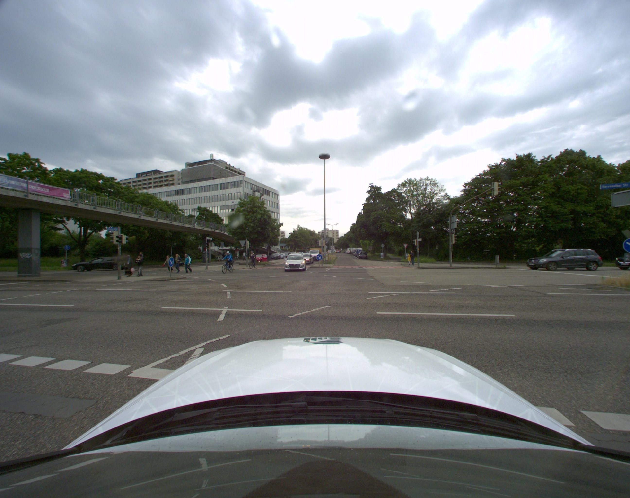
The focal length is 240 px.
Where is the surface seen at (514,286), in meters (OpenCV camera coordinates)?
(7.56, 1.47, 9.12)

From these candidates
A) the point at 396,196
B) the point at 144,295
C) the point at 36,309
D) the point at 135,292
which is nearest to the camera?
the point at 36,309

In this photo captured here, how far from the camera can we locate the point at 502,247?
32.8 meters

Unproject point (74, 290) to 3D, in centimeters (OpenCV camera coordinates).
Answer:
(-1034, 177, 994)

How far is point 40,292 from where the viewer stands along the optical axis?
365 inches

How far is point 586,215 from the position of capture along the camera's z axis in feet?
104

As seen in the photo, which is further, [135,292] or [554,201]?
[554,201]

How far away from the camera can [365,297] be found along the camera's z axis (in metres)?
7.27

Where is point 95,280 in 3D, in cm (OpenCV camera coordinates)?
(-1335, 196, 1405)

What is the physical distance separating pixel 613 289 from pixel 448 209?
110ft

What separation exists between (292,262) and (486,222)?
28.8 meters

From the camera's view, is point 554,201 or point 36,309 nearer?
point 36,309

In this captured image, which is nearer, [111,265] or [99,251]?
[111,265]

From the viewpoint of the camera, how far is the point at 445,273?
611 inches

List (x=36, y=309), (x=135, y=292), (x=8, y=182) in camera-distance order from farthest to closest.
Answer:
(x=8, y=182), (x=135, y=292), (x=36, y=309)

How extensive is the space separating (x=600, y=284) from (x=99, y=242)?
64.8 metres

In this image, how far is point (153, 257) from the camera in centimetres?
4154

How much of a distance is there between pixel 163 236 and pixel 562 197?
181 ft

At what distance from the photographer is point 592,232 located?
27152 mm

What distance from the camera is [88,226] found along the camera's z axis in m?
35.9

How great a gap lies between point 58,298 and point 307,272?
12.2 meters

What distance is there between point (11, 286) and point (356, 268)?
68.9 feet

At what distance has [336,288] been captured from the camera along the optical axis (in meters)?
9.22
